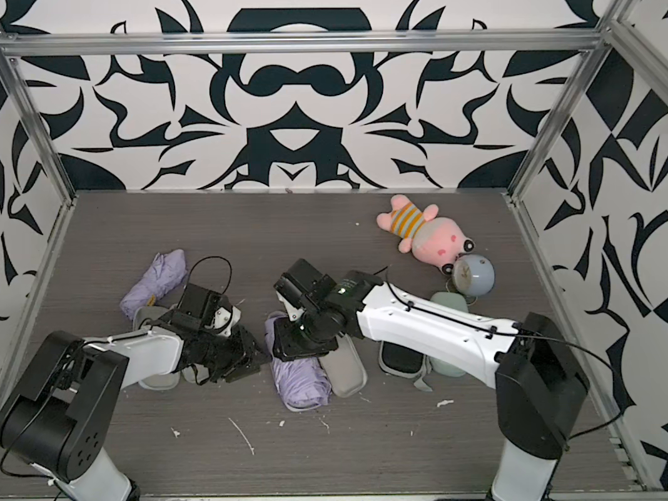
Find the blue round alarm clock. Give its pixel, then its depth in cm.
(473, 276), 97.4 cm
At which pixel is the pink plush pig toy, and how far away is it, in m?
(436, 241), 1.049 m
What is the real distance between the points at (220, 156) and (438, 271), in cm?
58.9
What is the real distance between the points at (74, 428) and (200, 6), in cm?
77.9
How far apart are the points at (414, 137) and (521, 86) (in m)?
0.248
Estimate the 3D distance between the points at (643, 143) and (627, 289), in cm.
27.2
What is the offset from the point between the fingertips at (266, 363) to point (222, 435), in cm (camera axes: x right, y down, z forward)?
-7.8, 11.7, -5.0
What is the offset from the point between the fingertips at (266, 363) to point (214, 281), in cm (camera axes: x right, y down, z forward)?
-9.3, -16.0, -4.9
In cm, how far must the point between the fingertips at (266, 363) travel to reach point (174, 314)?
22.9
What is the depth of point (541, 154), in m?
1.157
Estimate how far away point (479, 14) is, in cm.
93.0
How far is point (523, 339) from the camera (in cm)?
52.4
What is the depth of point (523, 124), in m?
1.127
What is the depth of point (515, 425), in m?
0.493
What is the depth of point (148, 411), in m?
0.883
